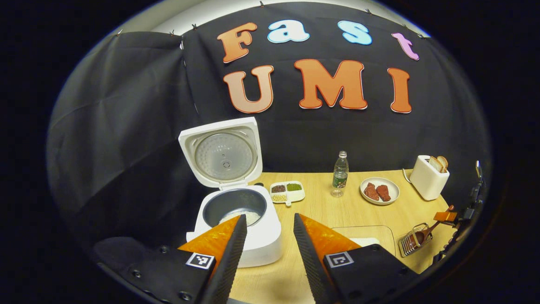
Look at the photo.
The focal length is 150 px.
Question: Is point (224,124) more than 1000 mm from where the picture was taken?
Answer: No.

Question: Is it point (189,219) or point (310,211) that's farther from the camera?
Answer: Point (189,219).

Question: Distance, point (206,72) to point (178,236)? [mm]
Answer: 1308 mm.

